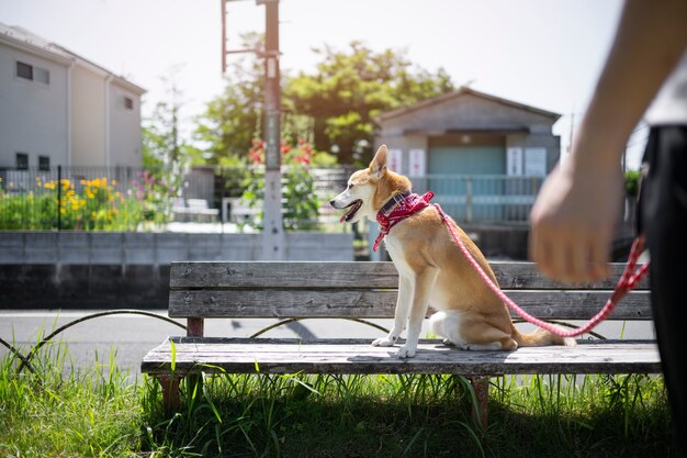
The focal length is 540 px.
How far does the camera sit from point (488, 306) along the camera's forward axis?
3311 millimetres

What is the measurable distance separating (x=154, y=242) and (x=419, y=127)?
10636 millimetres

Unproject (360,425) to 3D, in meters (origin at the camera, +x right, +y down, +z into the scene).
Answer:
(0.10, 1.13, 3.10)

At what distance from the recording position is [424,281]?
3217 mm

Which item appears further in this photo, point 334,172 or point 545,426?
point 334,172

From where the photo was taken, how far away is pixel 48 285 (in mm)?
9859

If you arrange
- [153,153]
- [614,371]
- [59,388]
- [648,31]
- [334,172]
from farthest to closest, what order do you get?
1. [153,153]
2. [334,172]
3. [59,388]
4. [614,371]
5. [648,31]

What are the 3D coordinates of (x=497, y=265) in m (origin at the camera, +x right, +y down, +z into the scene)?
(1.11, 0.26, 3.92)

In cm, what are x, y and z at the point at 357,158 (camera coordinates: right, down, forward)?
(88, -450, 3472)

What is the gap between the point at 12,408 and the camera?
10.5 ft

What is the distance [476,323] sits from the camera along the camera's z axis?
3.24m

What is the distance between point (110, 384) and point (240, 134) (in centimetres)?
3588

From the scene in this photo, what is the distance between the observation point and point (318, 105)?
114 feet

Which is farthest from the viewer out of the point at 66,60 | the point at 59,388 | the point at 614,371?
the point at 66,60

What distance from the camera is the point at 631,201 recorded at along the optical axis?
45.8ft

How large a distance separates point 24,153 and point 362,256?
10930 millimetres

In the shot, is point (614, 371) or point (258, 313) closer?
point (614, 371)

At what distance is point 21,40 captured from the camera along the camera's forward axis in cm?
1469

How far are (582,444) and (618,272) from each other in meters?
1.35

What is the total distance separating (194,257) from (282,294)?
7216mm

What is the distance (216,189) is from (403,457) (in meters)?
10.6

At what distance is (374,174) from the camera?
3.64m

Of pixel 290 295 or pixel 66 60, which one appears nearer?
pixel 290 295
